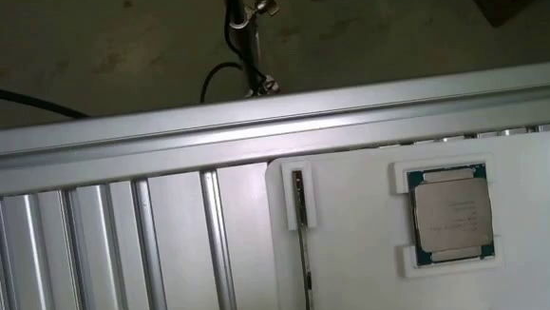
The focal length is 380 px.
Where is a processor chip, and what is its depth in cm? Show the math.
Pixel: (450, 198)
Edges: (446, 168), (456, 260)
Span in the image = sqrt((456 - 446)^2 + (260 - 168)^2) = 93 px
Physical span: about 5.1 cm
Distance = focal length * physical span / span in the image = 380 * 5.1 / 93 = 20.8 cm
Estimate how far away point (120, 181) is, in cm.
21.5
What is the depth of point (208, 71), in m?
1.059
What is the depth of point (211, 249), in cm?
21.9
